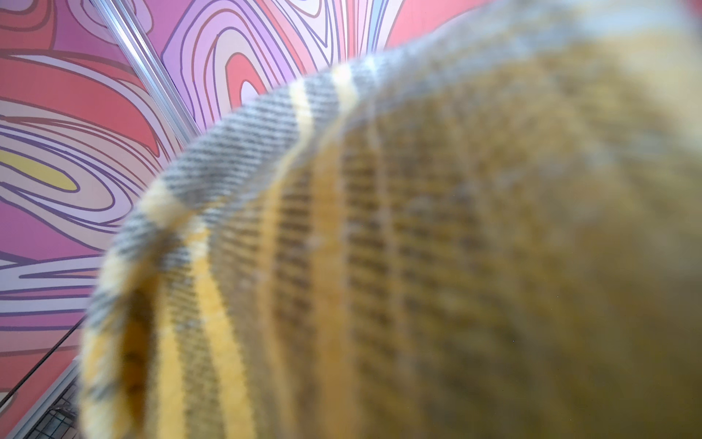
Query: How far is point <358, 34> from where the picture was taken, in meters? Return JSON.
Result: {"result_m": 0.464}
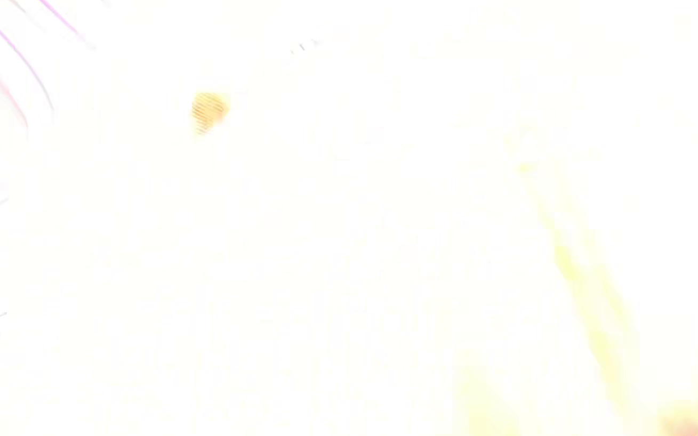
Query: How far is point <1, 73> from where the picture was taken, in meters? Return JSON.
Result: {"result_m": 0.258}
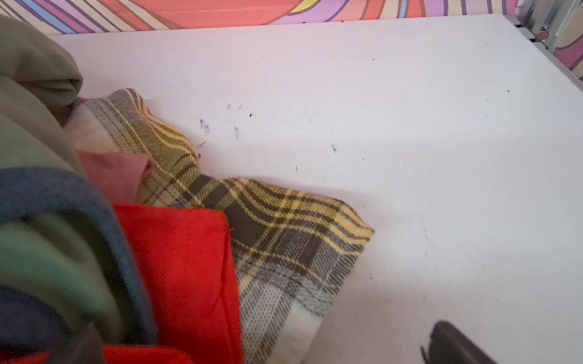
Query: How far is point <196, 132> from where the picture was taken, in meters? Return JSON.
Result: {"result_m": 0.260}
